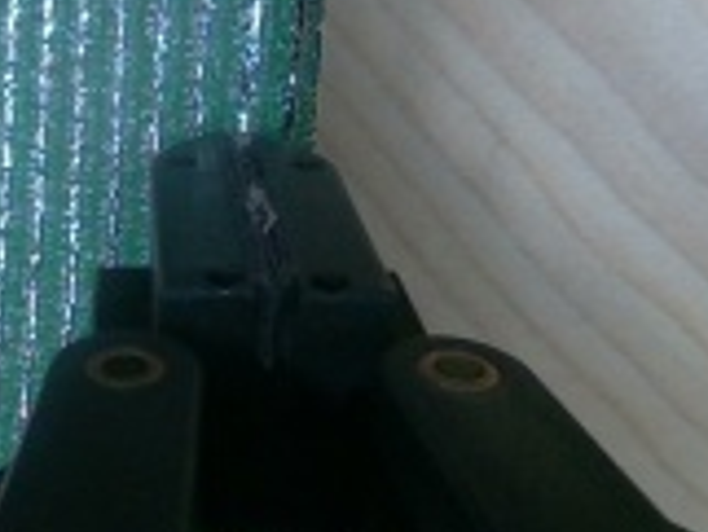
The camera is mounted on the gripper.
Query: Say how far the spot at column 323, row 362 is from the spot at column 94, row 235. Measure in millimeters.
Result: roughly 67 mm
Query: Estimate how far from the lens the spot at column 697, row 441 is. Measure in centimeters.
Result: roughly 19.1 cm
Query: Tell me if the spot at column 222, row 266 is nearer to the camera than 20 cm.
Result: yes
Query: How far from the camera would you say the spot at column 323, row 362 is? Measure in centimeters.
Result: roughly 8.1 cm
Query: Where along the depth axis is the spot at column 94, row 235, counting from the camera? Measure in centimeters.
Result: roughly 13.7 cm
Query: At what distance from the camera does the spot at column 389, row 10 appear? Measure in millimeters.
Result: roughly 165 mm
